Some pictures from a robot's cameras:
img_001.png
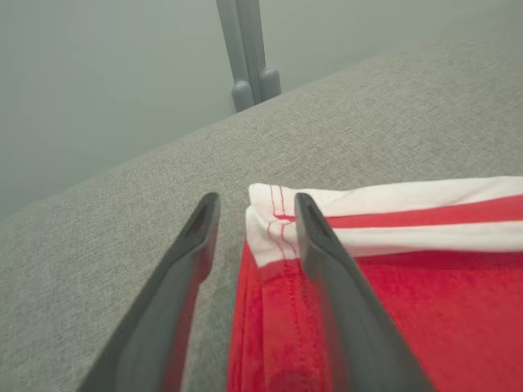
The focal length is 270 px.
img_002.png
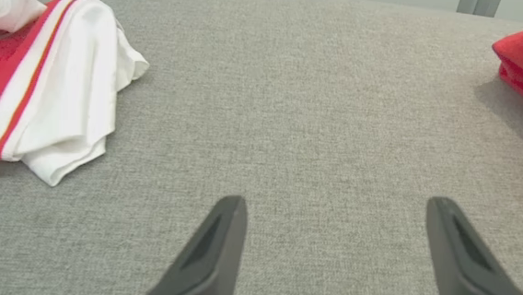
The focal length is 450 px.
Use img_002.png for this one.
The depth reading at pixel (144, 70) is 272 mm.
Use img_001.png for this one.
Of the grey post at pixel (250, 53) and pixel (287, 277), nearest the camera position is pixel (287, 277).
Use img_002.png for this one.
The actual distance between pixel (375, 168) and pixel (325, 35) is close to 152 mm.
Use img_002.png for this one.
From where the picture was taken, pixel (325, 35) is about 345 mm away.
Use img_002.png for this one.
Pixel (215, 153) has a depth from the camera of 230 mm.
